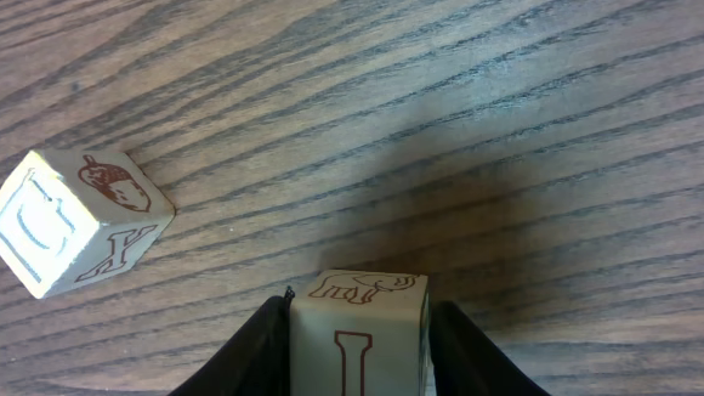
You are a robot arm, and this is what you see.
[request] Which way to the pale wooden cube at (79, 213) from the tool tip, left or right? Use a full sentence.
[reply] The pale wooden cube at (79, 213) lies to the gripper's left.
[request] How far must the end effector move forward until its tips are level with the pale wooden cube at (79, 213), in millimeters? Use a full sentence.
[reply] Measured along the approach axis, the fingertips are short of the pale wooden cube at (79, 213) by 15mm.
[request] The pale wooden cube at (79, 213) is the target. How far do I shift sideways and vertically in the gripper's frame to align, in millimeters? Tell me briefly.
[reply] The gripper should go 75mm left and 20mm up.
